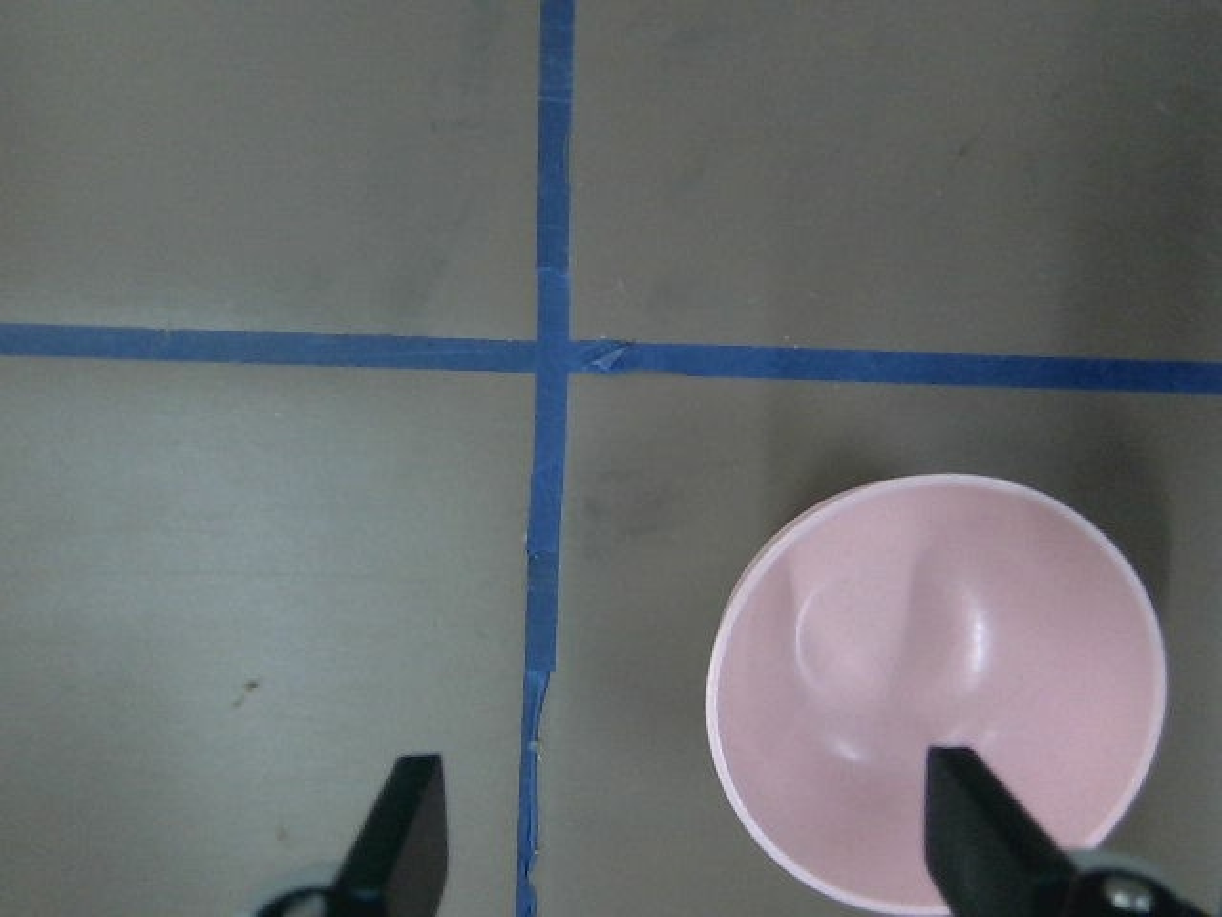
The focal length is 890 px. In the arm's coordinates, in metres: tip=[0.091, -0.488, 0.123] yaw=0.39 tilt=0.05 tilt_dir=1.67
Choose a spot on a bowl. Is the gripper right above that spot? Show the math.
Bowl: pixel (936, 690)
Where the gripper would land: (650, 618)
Gap right in the picture ≈ 0.091 m
Gap up in the picture ≈ -0.026 m
Picture right, in the arm's axes = (cos(yaw), sin(yaw)) = (cos(0.39), sin(0.39)) = (0.925, 0.380)
Picture up, in the arm's axes = (-sin(yaw), cos(yaw)) = (-0.380, 0.925)
Move = gap right × picture right + gap up × picture up = 0.091 × (0.925, 0.380) + (-0.026) × (-0.380, 0.925) = (0.094, 0.011) m
Target = tip + move = (0.091, -0.488) + (0.094, 0.011) = (0.185, -0.477) m
Length of the move = √(0.094² + 0.011²) = 0.095 m
Lined up (within 0.02 m)? 0.095 ≥ 0.02, so no
